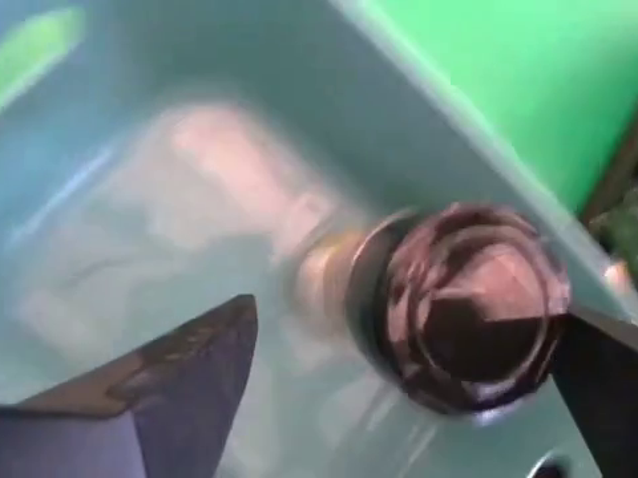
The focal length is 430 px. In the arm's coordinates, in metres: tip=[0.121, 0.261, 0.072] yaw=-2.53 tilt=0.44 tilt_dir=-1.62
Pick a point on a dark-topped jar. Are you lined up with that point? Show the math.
Dark-topped jar: at (464, 304)
Spot straight below the gripper: (406, 312)
Error right in the picture: about 0.003 m
Error up in the picture: about 0.006 m
Picture right, in the arm's axes = (cos(yaw), sin(yaw)) = (cos(-2.53), sin(-2.53)) = (-0.819, -0.574)
Picture up, in the arm's axes = (-sin(yaw), cos(yaw)) = (0.574, -0.819)
Move = error right * picture right + error up * picture up = 0.003 * (-0.819, -0.574) + 0.006 * (0.574, -0.819) = (0.001, -0.007) m
Target = tip + move = (0.121, 0.261) + (0.001, -0.007) = (0.122, 0.254) m
Length of the move = sqrt(0.001^2 + (-0.007)^2) = 0.007 m
Lined up (within 0.02 m)? 0.007 < 0.02, so yes
